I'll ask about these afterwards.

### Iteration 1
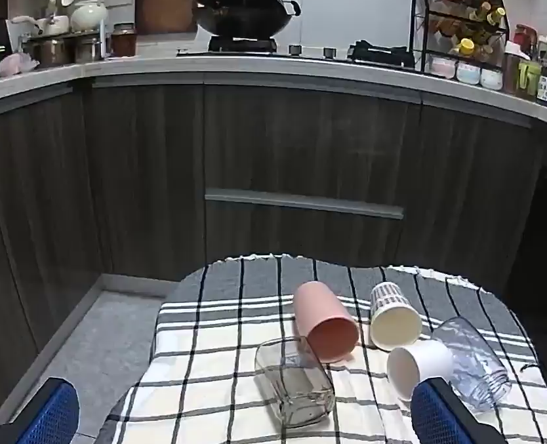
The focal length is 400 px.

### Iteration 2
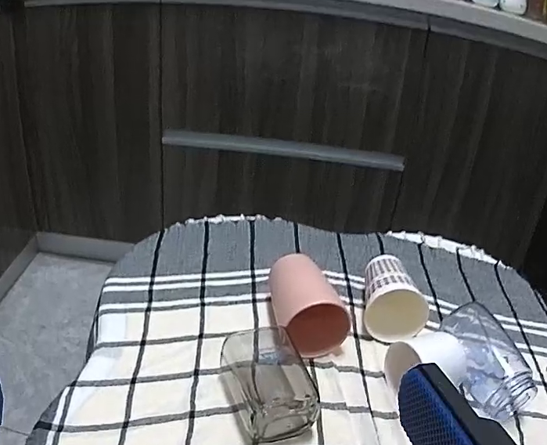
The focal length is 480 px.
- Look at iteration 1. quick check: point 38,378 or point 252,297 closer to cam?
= point 252,297

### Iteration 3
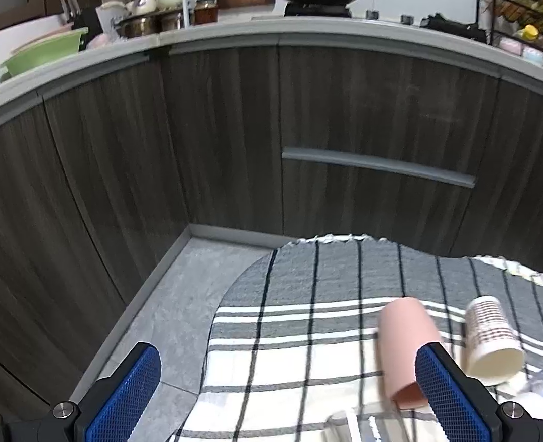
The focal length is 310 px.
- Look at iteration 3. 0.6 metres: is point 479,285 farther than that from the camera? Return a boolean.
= false

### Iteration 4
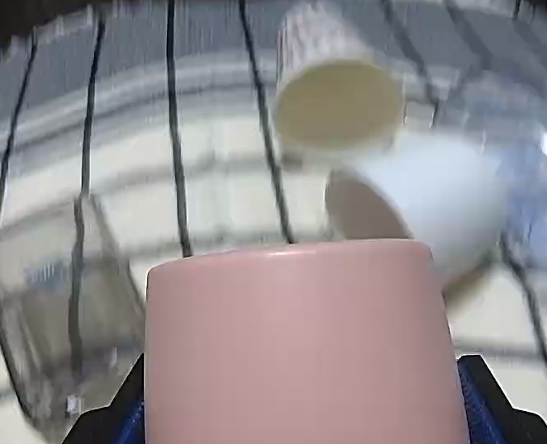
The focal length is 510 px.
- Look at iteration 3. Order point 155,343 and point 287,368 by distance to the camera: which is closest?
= point 287,368
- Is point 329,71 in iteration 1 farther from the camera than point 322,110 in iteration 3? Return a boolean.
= true

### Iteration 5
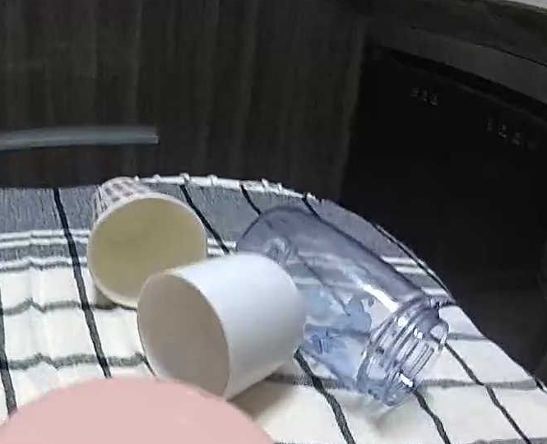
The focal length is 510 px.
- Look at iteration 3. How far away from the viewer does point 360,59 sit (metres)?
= 0.70
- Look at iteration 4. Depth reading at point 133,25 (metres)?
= 0.42
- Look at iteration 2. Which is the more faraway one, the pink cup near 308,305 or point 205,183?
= point 205,183
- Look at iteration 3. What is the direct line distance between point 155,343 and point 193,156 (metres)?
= 0.63
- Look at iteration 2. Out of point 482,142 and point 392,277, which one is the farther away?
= point 482,142
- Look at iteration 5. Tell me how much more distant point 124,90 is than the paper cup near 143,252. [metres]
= 0.60
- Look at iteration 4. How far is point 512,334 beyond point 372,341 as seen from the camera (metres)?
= 0.14
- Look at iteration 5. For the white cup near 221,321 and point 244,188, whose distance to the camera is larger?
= point 244,188
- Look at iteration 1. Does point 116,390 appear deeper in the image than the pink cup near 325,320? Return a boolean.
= true
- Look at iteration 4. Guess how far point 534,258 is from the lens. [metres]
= 0.24
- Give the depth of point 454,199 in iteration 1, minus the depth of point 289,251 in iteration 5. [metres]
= 0.84
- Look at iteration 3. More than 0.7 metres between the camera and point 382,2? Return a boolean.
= true
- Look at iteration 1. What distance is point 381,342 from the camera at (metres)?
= 0.53
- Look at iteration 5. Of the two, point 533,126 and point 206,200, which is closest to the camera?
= point 206,200
